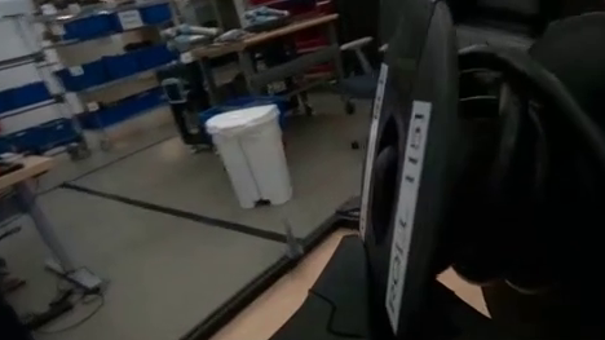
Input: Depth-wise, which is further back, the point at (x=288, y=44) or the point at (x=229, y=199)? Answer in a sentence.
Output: Of the point at (x=288, y=44) and the point at (x=229, y=199), the more remote from the camera is the point at (x=288, y=44).
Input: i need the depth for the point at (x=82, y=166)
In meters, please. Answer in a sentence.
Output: The distance between the lens and the point at (x=82, y=166) is 4.78 m.
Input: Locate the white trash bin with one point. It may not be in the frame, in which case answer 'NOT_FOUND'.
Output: (x=251, y=153)
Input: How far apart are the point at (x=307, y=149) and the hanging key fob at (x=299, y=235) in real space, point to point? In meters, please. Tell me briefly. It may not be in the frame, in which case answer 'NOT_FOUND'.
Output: NOT_FOUND
